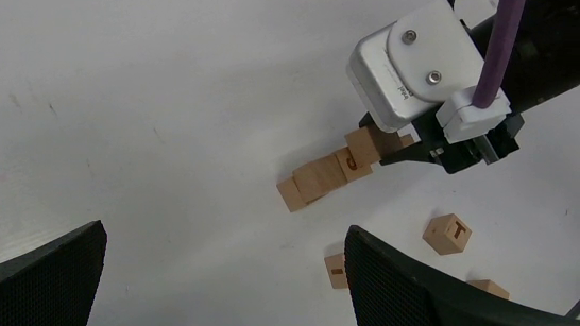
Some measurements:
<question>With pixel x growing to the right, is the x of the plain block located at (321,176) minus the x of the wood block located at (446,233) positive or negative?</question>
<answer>negative</answer>
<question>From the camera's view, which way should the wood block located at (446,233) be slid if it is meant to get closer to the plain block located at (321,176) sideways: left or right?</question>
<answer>left</answer>
